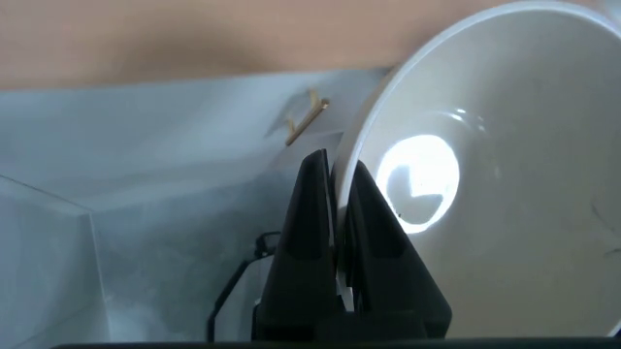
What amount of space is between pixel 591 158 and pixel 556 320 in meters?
0.069

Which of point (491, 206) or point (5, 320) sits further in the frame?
point (5, 320)

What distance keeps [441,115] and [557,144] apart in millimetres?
51

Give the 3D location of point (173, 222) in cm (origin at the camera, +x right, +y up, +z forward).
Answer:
(-37.7, -12.1, 86.4)

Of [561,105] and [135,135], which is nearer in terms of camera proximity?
[561,105]

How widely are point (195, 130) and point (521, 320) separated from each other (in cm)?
34.8

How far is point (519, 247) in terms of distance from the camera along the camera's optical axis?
5.79 inches

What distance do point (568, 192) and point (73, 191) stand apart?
62.3 cm

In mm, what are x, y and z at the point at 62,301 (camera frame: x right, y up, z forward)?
(-455, -227, 569)

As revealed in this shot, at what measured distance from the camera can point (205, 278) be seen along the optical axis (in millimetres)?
883

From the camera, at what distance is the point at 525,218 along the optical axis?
14.8 cm

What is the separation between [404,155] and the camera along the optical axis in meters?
0.149

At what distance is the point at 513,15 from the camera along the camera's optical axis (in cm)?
9.7

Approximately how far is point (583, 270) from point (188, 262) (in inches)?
34.98

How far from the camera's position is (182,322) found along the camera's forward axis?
2.791 feet

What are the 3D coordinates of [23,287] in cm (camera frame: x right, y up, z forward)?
(-42.1, -16.0, 45.6)

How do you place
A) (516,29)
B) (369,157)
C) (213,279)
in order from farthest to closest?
(213,279) → (369,157) → (516,29)

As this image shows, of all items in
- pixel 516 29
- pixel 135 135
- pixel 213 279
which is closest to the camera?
pixel 516 29

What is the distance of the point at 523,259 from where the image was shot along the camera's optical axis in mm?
145

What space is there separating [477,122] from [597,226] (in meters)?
0.065

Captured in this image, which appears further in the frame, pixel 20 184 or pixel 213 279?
pixel 213 279

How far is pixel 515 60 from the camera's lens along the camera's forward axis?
0.121 meters

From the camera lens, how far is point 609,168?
0.126 metres
